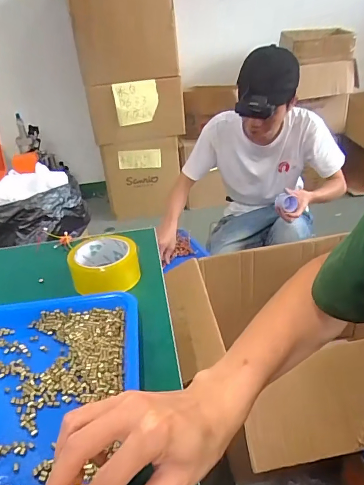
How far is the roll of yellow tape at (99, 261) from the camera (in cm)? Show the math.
Edge pixels: (67, 264), (139, 264)
Physical span ≈ 10.8 cm
Span in pixels = 139 − 67 = 72 px
Focal length ≈ 390 px
Distance = focal length × physical span ÷ span in pixels = 390 × 10.8 ÷ 72 = 58.5 cm
